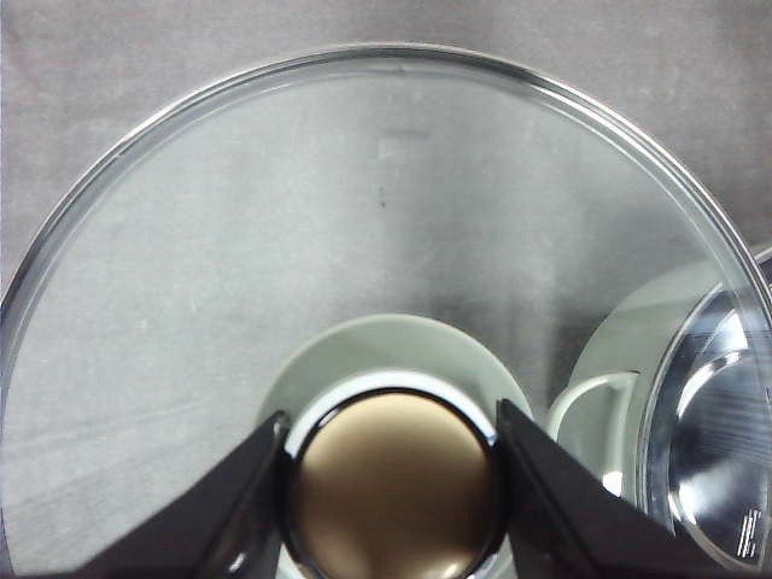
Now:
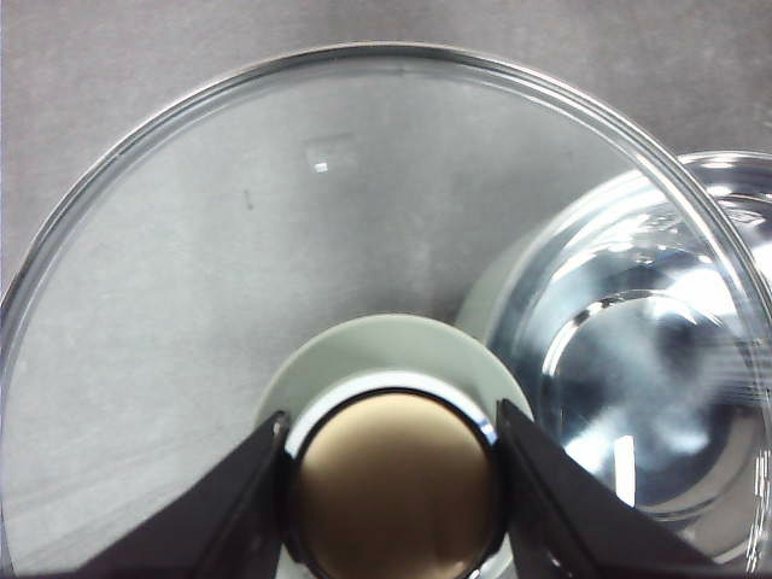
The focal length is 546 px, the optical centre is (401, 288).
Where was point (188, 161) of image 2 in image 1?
[329, 151]
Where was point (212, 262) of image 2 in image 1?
[339, 252]
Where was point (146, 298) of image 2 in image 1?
[271, 277]
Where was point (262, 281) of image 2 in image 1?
[384, 278]
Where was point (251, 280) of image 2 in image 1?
[374, 275]
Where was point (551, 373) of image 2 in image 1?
[680, 416]
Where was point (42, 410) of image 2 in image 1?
[158, 370]
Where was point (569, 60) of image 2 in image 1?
[720, 105]
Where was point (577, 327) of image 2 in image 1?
[714, 374]
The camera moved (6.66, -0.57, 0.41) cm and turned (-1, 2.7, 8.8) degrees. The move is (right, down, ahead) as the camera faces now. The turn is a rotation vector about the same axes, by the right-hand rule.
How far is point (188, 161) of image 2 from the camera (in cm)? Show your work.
In image 1: (329, 151)
Lens distortion: small
Without the rotation = (329, 151) rotated by (1, -2.7, -8.8) degrees = (281, 154)
Parallax in x = 281 - 188 = 93 px
Pixels from centre = 281 - 401 = -120 px
Depth = (focal length * move right - pixels from centre * move ahead) / parallax = (546 * 6.66 - (-120) * 0.41) / 93 = (3636.36 - (-49.2)) / 93 = 3685.56 / 93 = 39.6 cm
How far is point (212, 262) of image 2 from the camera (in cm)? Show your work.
In image 1: (339, 252)
Lens distortion: small
Without the rotation = (339, 252) rotated by (1, -2.7, -8.8) degrees = (307, 254)
Parallax in x = 307 - 212 = 95 px
Pixels from centre = 307 - 401 = -94 px
Depth = (focal length * move right - pixels from centre * move ahead) / parallax = (546 * 6.66 - (-94) * 0.41) / 95 = (3636.36 - (-38.54)) / 95 = 3674.9 / 95 = 38.7 cm
